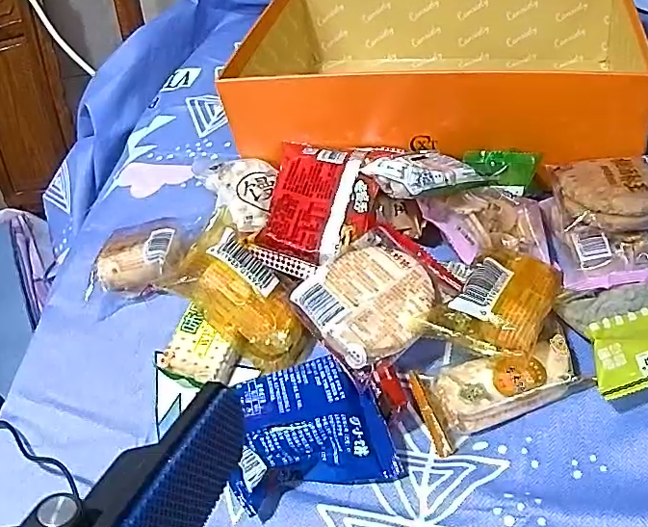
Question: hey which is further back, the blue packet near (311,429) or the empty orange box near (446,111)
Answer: The empty orange box is farther.

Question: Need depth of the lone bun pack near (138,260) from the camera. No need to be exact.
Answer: Roughly 0.45 metres.

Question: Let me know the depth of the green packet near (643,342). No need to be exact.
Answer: Estimated at 0.32 metres.

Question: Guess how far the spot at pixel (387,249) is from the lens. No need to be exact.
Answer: 0.40 metres, roughly.

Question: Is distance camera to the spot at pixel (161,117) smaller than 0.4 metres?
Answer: No

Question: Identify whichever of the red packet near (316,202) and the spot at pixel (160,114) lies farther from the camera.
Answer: The spot at pixel (160,114), it's more distant.

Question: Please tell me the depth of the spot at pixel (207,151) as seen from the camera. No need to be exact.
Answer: Around 0.60 metres.

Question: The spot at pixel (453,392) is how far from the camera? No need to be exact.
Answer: It's about 0.34 metres away.

